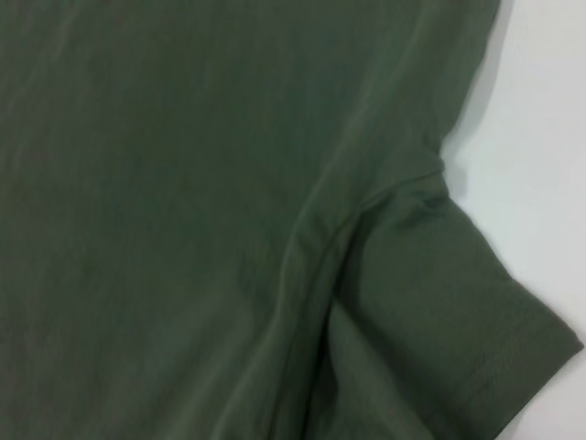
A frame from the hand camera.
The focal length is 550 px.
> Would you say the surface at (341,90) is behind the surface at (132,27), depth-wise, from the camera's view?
no
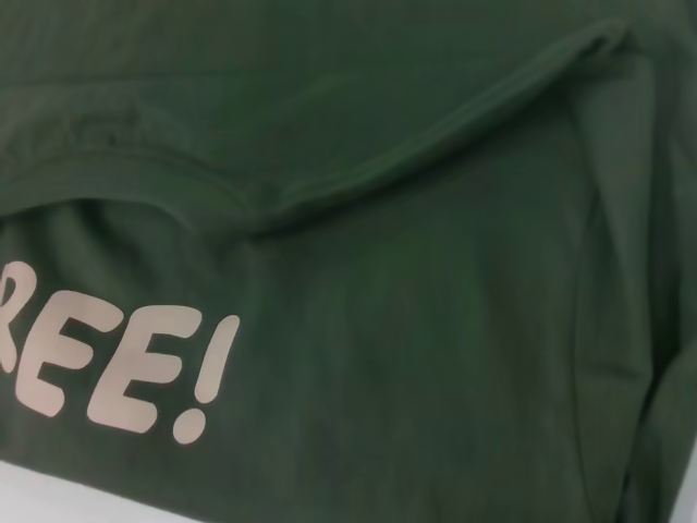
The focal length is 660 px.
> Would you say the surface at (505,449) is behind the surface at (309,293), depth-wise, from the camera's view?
no
